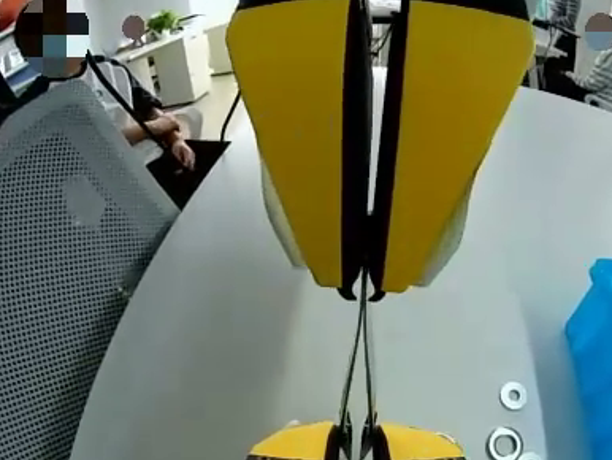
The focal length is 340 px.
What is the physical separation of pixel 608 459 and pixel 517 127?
416mm

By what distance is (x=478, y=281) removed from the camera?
0.189m

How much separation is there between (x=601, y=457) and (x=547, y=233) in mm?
179

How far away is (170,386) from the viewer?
0.158 metres

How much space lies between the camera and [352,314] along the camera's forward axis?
182 mm

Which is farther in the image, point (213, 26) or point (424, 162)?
point (213, 26)

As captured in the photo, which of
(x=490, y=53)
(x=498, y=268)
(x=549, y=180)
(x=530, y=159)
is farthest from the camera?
(x=530, y=159)

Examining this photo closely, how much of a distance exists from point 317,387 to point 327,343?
26mm

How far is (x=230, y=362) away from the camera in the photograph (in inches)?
6.57

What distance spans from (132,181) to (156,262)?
0.072 m

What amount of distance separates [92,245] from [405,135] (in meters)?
0.245

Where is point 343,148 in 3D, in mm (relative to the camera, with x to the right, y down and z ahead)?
(5, -12, 46)

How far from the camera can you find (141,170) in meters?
0.256

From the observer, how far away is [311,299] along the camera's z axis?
0.194m

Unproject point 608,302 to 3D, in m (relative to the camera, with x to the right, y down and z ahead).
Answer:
(0.143, 0.030, 0.109)

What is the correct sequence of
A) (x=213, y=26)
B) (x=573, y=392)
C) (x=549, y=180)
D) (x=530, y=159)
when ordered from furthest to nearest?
(x=213, y=26) > (x=530, y=159) > (x=549, y=180) > (x=573, y=392)

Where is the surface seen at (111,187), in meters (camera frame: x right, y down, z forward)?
(-0.156, -0.038, 0.235)

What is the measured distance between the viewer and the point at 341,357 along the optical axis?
16.2 centimetres

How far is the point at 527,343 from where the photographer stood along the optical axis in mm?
150

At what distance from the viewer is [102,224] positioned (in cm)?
22.6

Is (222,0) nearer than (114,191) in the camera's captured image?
No

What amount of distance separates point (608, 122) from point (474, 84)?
71.0 cm

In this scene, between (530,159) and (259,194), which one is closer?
(259,194)
